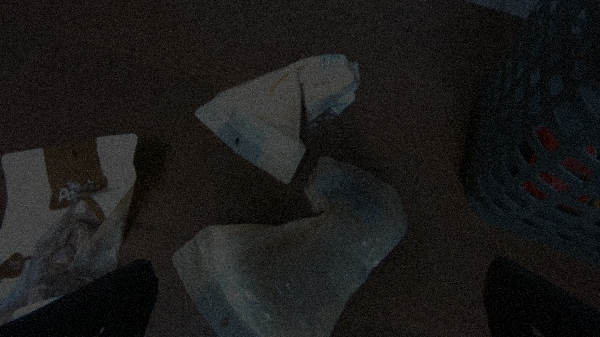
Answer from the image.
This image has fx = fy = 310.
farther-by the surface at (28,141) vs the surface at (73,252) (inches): 3
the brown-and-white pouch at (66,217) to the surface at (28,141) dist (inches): 5
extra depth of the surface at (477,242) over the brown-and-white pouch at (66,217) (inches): 2
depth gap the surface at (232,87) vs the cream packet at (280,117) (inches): 3
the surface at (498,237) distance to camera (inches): 13
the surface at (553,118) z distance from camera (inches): 8
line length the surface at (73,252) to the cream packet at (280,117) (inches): 9
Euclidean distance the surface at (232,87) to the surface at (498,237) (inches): 14
